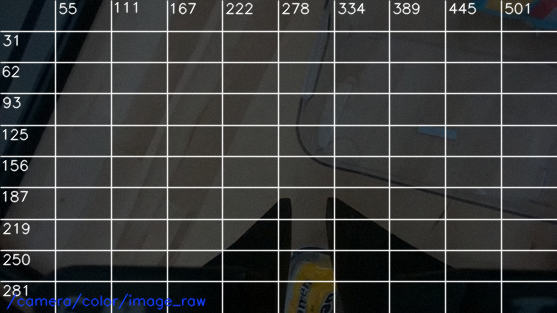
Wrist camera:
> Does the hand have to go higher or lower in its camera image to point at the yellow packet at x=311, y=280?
down
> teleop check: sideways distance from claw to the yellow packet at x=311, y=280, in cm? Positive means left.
-1.1
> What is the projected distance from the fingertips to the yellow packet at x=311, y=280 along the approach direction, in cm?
6.5
